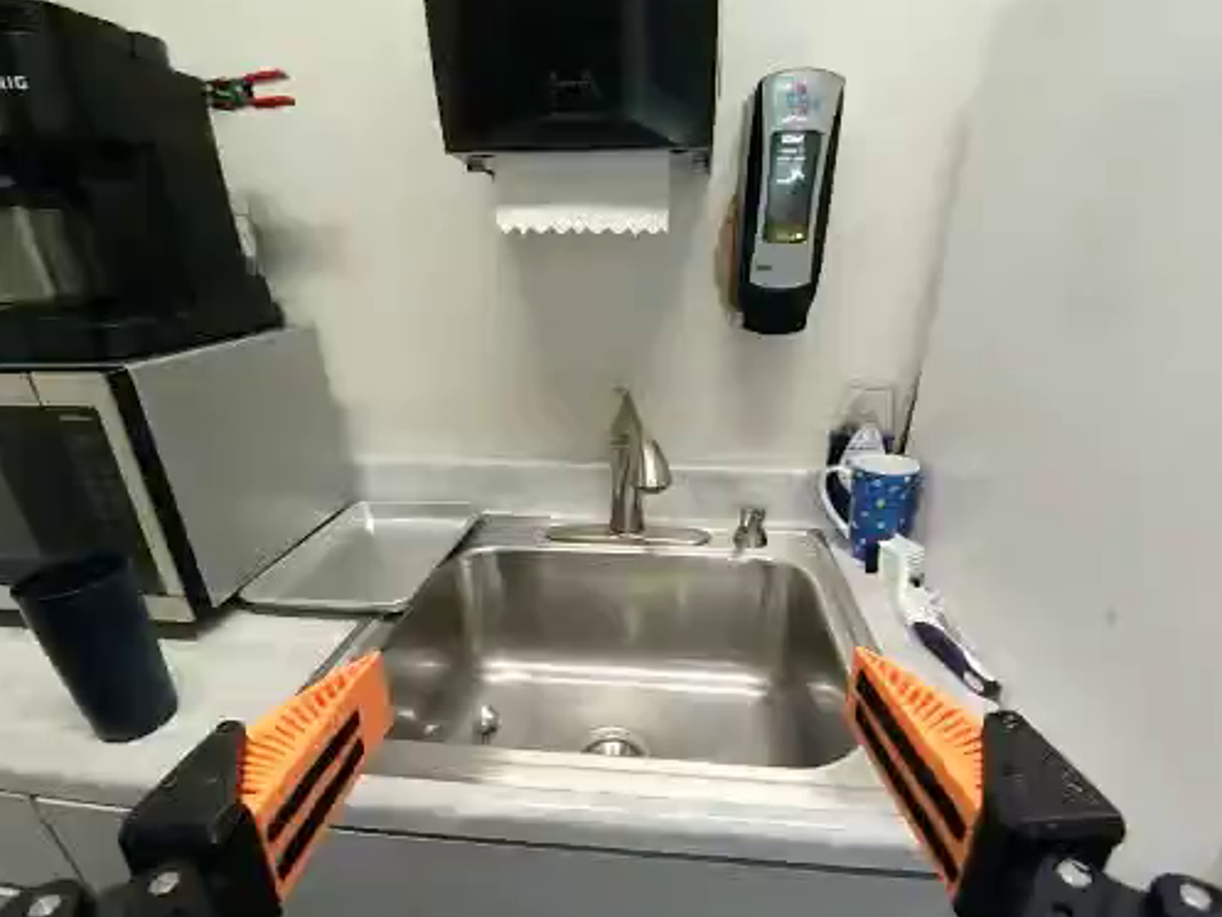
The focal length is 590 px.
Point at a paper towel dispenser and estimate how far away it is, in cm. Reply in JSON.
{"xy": [571, 43], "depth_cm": 57.1}
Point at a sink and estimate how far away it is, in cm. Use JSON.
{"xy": [615, 645], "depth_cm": 94.0}
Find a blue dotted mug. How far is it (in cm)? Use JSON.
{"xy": [881, 502], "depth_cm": 80.0}
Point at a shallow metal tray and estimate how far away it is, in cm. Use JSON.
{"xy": [365, 559], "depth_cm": 88.7}
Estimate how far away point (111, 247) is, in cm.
64.9
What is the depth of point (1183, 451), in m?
0.38
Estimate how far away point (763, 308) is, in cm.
78.2
